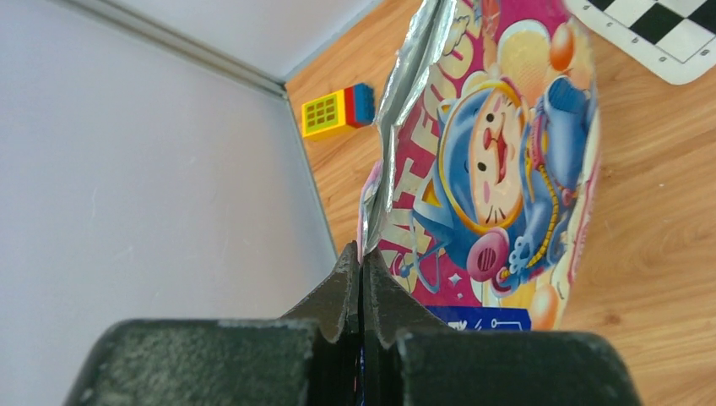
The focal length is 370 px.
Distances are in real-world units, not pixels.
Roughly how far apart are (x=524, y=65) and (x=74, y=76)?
0.53 m

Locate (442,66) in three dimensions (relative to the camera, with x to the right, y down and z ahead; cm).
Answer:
(3.3, -5.8, 15.2)

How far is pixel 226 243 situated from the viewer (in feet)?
1.76

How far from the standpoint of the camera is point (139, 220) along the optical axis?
1.465 ft

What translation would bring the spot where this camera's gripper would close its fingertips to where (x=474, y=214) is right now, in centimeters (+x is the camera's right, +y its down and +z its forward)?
(5.6, -1.4, 3.3)

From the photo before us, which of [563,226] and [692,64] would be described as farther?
[692,64]

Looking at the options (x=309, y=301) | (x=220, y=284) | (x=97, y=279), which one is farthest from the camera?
(x=220, y=284)

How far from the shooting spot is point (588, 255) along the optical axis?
43.9cm

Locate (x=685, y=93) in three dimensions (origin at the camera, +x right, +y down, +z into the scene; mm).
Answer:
(355, -125, 399)

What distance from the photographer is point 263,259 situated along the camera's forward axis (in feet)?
1.89

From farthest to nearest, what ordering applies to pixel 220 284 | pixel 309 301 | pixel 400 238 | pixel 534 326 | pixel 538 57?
1. pixel 220 284
2. pixel 534 326
3. pixel 538 57
4. pixel 400 238
5. pixel 309 301

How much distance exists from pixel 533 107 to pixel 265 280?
0.47 meters

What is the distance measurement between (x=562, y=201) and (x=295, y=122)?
0.62 metres

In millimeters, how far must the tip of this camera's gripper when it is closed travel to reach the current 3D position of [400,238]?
17

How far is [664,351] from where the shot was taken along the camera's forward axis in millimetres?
392

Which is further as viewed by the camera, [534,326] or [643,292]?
[643,292]

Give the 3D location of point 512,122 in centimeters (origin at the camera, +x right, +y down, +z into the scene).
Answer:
(7.8, -4.4, 19.2)

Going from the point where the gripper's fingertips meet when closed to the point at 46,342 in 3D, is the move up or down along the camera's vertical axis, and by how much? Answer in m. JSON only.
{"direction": "down", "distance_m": 0.107}

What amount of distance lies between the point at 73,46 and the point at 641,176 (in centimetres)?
72.2

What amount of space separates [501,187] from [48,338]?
41.3cm

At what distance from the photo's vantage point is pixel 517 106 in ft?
0.63

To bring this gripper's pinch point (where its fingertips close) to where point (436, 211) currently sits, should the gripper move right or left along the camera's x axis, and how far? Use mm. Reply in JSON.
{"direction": "right", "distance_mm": 33}

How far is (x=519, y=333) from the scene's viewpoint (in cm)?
3.4

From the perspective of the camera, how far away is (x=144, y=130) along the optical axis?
50.4cm

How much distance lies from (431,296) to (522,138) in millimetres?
101

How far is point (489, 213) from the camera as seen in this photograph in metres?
0.19

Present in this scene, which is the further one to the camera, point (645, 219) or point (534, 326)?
point (645, 219)
